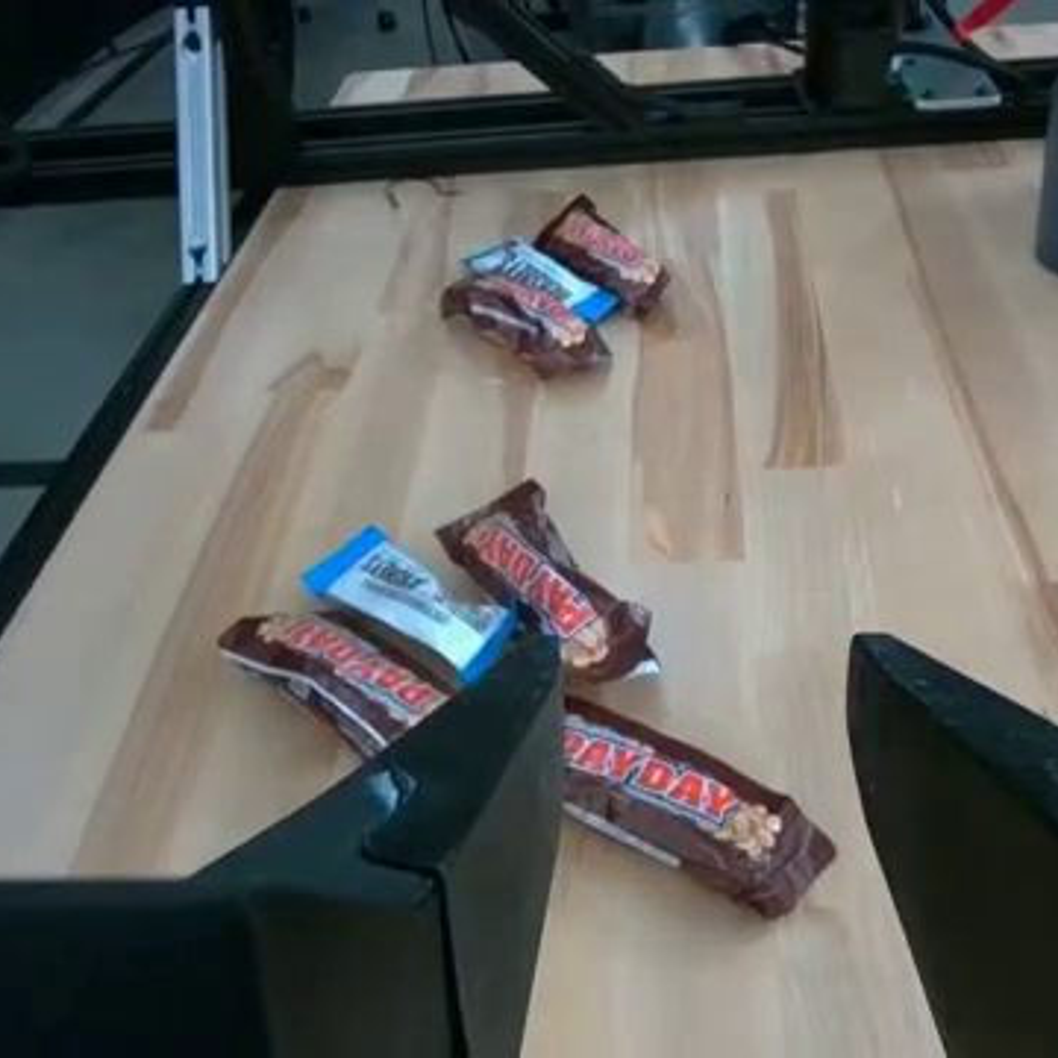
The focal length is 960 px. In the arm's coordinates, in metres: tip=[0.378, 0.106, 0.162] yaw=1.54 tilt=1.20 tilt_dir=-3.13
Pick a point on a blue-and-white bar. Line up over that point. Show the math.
Blue-and-white bar: pixel (404, 589)
Where the gripper would land: below the image
Gap right in the image ≈ -0.105 m
Gap up in the image ≈ 0.157 m
Image right, in the arm's axes = (cos(yaw), sin(yaw)) = (cos(1.54), sin(1.54)) = (0.031, 1.000)
Image up, in the arm's axes = (-sin(yaw), cos(yaw)) = (-1.000, 0.031)
Move = gap right × image right + gap up × image up = -0.105 × (0.031, 1.000) + 0.157 × (-1.000, 0.031) = (-0.160, -0.100) m
Target = tip + move = (0.378, 0.106) + (-0.160, -0.100) = (0.218, 0.006) m
Distance to move = √((-0.160)² + (-0.100)²) = 0.189 m
Lined up to begin with (within 0.02 m)? 0.189 ≥ 0.02, so no
